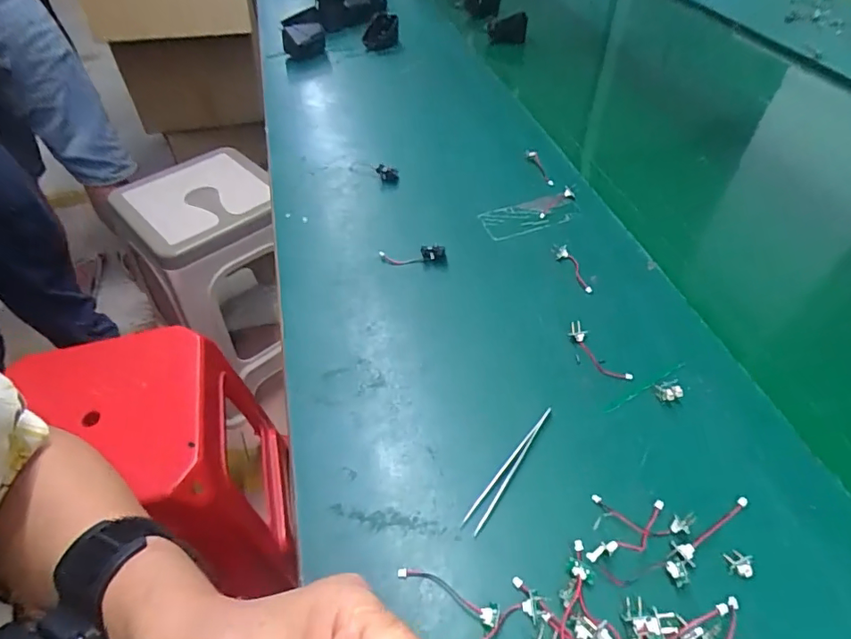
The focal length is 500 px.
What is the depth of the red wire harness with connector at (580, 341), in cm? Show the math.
Edges: (571, 322), (629, 381)
Physical span parallel to the image plane ≈ 6.4 cm
Apparent span = √((629 - 571)² + (381 - 322)²) = 83 px
Distance from the camera = focal length × physical span / apparent span = 500 × 6.4 / 83 = 38.6 cm
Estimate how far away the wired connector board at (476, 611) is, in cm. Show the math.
Edges: (401, 568), (496, 624)
Physical span parallel to the image plane ≈ 6.3 cm
Apparent span = √((496 - 401)² + (624 - 568)²) = 110 px
Distance from the camera = focal length × physical span / apparent span = 500 × 6.3 / 110 = 28.6 cm
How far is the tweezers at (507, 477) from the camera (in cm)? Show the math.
Edges: (551, 412), (473, 530)
Physical span parallel to the image plane ≈ 9.5 cm
Apparent span = √((551 - 473)² + (530 - 412)²) = 141 px
Distance from the camera = focal length × physical span / apparent span = 500 × 9.5 / 141 = 33.7 cm
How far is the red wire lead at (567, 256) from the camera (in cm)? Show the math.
Edges: (557, 247), (591, 294)
Physical span parallel to the image plane ≈ 5.2 cm
Apparent span = √((591 - 557)² + (294 - 247)²) = 58 px
Distance from the camera = focal length × physical span / apparent span = 500 × 5.2 / 58 = 44.8 cm
